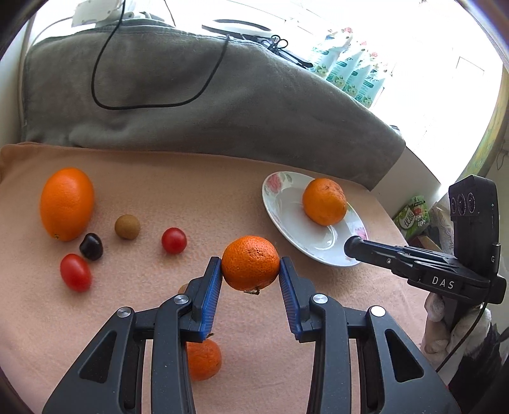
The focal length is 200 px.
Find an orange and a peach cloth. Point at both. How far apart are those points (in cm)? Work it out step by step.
Orange: pixel (324, 200), depth ≈ 25.1 cm
Peach cloth: pixel (209, 196), depth ≈ 25.1 cm
Difference in the image plane ≈ 15.4 cm
Depth difference = 25.1 - 25.1 = 0.0 cm
Total distance = sqrt(difference in the image plane^2 + depth difference^2) = sqrt(15.4^2 + 0.0^2) = 15.4 cm
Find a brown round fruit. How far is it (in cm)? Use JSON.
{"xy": [128, 226], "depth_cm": 16.0}
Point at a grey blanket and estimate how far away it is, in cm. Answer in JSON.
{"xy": [264, 108], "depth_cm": 24.8}
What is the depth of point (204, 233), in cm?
20.8
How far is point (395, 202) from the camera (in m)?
0.623
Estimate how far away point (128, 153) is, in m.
0.246
